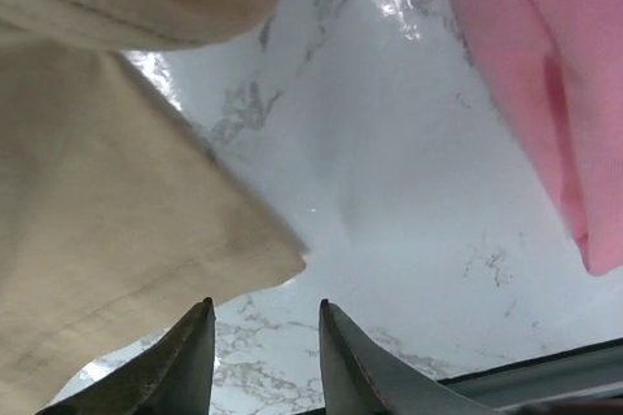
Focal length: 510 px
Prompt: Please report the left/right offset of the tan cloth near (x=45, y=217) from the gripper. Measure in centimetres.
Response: I'd say 7.1 cm left.

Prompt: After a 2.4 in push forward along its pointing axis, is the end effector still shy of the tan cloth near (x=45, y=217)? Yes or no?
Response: no

